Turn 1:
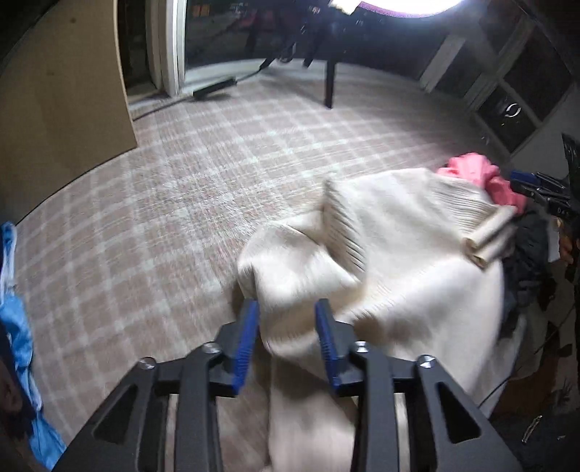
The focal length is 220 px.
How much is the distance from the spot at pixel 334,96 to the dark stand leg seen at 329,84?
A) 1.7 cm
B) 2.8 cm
B) 2.8 cm
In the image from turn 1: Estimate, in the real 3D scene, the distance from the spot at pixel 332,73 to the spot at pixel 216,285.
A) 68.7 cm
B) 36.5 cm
B) 36.5 cm
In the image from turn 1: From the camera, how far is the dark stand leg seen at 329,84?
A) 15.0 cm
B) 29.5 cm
B) 29.5 cm
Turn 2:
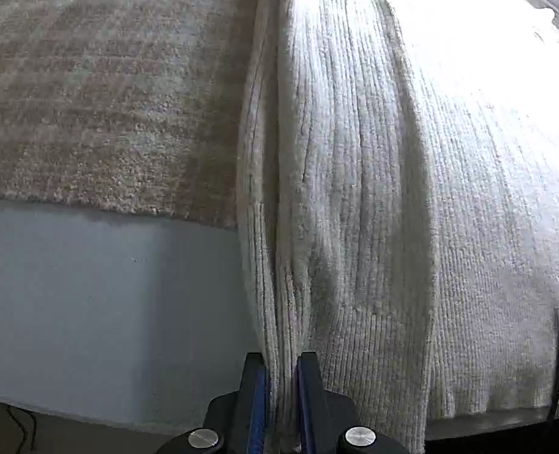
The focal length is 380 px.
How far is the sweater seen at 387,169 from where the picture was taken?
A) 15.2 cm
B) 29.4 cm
A) 15.2 cm
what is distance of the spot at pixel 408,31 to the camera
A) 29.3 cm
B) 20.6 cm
B) 20.6 cm
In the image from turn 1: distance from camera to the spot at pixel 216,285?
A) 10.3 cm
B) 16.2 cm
B) 16.2 cm
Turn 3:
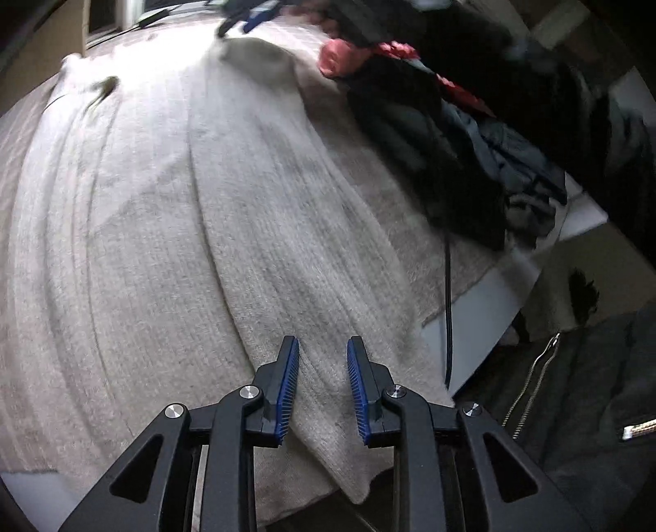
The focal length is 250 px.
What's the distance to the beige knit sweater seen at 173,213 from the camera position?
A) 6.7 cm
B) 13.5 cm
B) 13.5 cm
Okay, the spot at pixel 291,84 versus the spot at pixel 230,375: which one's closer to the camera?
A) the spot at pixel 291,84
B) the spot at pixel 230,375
B) the spot at pixel 230,375
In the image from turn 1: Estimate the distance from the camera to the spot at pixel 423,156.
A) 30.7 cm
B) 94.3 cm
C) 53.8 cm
A) 30.7 cm
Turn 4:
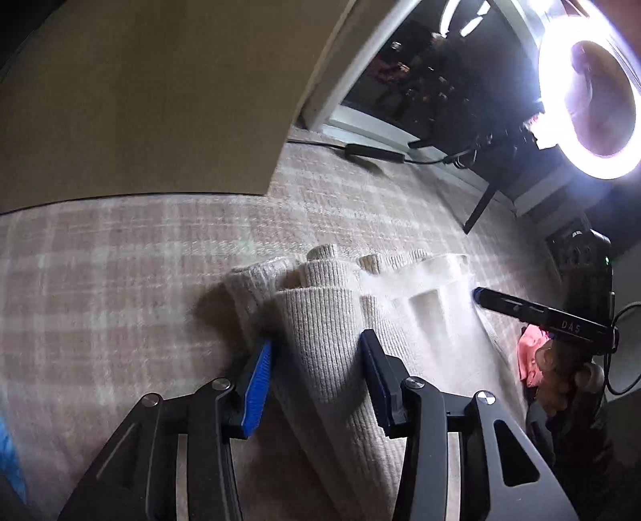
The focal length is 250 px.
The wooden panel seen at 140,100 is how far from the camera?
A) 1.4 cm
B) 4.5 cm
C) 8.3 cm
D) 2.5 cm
C) 8.3 cm
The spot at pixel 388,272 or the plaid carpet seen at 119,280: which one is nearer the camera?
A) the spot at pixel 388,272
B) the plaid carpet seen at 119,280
B) the plaid carpet seen at 119,280
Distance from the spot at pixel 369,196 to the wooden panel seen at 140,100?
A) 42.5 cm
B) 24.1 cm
B) 24.1 cm
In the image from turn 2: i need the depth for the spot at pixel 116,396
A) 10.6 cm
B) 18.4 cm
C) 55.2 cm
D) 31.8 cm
A) 10.6 cm
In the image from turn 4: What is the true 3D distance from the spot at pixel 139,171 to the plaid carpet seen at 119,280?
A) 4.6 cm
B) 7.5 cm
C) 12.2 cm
B) 7.5 cm
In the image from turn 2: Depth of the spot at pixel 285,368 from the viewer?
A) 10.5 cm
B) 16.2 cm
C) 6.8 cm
A) 10.5 cm
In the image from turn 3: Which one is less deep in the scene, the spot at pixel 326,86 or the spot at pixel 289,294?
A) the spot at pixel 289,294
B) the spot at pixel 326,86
A) the spot at pixel 289,294
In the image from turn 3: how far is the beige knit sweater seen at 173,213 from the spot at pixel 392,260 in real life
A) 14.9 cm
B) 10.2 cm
A) 14.9 cm
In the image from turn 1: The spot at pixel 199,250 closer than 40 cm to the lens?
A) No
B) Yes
B) Yes
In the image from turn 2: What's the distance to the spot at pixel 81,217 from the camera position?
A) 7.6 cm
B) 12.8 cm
B) 12.8 cm
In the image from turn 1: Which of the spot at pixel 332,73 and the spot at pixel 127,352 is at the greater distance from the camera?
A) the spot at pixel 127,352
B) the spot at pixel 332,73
B) the spot at pixel 332,73
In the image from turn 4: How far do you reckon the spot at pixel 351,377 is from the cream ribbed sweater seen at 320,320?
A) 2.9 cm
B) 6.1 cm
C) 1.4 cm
A) 2.9 cm
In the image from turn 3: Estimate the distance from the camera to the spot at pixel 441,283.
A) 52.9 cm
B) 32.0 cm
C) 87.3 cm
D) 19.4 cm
D) 19.4 cm
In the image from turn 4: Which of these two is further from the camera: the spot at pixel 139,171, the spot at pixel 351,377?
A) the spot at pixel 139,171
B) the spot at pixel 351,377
A) the spot at pixel 139,171
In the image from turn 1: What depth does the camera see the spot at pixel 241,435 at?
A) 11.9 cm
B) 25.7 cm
A) 11.9 cm
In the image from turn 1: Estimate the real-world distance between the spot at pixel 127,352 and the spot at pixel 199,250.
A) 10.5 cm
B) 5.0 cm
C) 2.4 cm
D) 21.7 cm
A) 10.5 cm
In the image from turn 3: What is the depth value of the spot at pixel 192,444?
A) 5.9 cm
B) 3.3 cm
A) 5.9 cm
